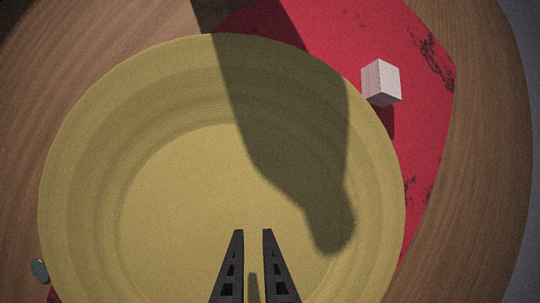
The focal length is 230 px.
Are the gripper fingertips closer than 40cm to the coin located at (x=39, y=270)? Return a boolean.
true
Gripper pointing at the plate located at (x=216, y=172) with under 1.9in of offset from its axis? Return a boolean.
true
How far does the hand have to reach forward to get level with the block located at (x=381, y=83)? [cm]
7.2cm
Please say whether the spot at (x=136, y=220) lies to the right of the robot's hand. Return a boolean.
false
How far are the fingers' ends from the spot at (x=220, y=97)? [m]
0.077m
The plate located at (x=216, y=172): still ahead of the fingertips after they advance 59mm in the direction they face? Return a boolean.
false
